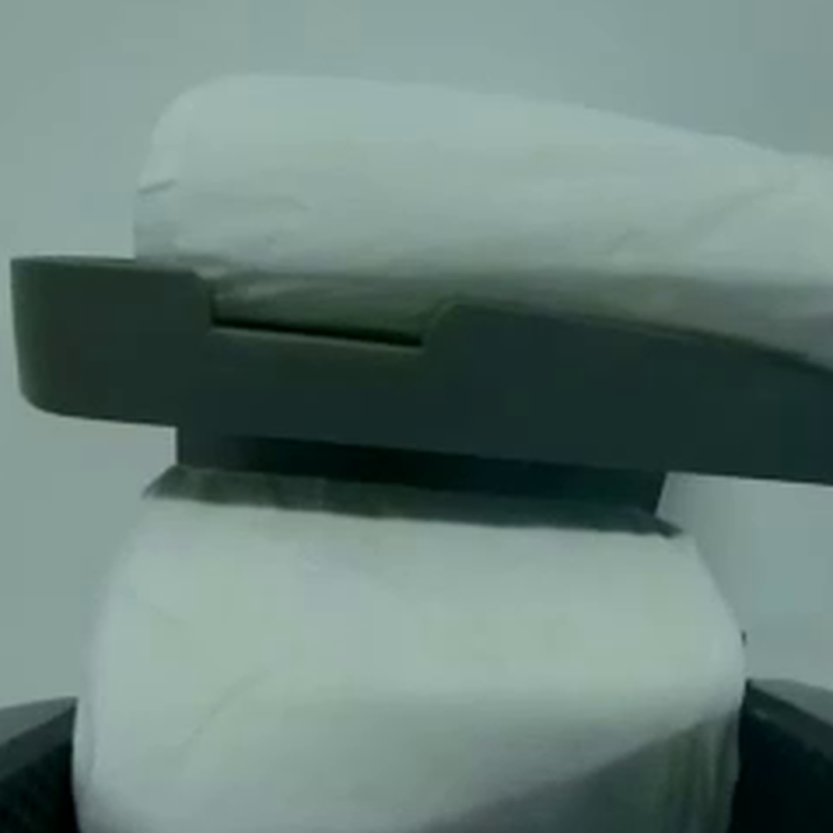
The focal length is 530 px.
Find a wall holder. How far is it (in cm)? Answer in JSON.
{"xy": [449, 379], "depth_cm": 6.5}
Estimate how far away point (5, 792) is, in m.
0.039
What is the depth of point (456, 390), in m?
0.065
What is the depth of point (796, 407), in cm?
7.2
